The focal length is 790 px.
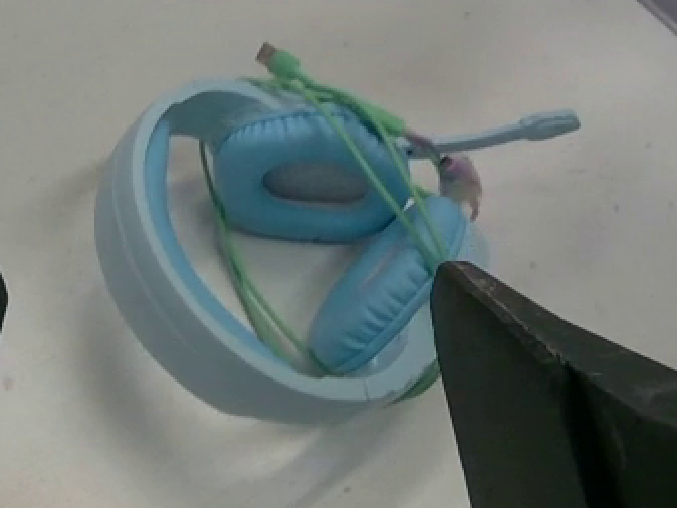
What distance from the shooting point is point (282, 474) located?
40.1cm

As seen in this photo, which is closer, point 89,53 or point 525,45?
point 89,53

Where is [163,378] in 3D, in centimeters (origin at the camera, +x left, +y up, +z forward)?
(9.0, -6.3, 40.2)

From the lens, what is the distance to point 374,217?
17.98 inches

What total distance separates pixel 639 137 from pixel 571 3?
14.9cm

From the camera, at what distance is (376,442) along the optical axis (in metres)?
0.429

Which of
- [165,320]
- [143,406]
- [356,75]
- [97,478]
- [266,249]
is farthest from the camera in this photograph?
[356,75]

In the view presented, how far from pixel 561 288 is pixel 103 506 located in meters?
0.316

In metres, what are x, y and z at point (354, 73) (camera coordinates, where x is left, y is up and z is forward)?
(-0.011, 0.130, 0.565)

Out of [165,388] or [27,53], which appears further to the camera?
[27,53]

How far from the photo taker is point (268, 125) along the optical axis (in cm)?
40.4

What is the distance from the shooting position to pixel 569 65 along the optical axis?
658 mm

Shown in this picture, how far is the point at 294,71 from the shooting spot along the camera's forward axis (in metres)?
0.430

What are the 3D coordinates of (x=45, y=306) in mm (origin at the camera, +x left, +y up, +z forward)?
(152, -27, 397)

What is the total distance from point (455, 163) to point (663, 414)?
14.59 inches

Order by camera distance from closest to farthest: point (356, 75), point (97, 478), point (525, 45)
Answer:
point (97, 478) < point (356, 75) < point (525, 45)

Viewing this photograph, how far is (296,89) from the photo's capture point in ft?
1.372

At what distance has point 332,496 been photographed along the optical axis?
406 millimetres

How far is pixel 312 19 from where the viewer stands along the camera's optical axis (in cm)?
57.9

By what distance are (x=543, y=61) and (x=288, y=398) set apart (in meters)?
0.423

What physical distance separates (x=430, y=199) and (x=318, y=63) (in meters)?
0.180

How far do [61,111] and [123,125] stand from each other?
0.039 metres

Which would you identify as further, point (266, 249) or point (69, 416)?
point (266, 249)
